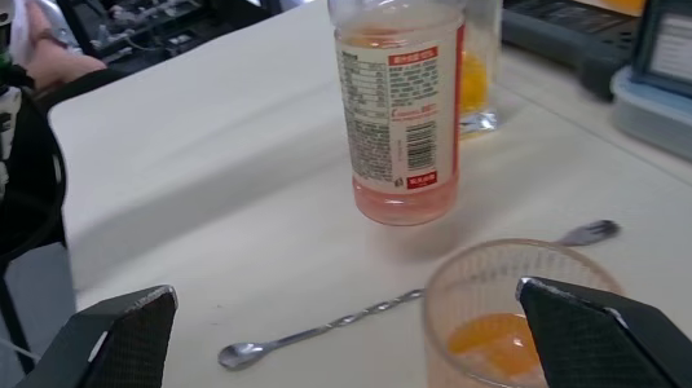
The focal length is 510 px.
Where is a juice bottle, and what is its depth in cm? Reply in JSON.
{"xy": [396, 8], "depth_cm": 24.4}
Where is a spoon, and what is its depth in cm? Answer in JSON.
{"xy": [238, 357], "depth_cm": 29.5}
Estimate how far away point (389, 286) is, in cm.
30.9
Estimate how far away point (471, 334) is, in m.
0.216
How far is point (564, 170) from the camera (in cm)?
35.1
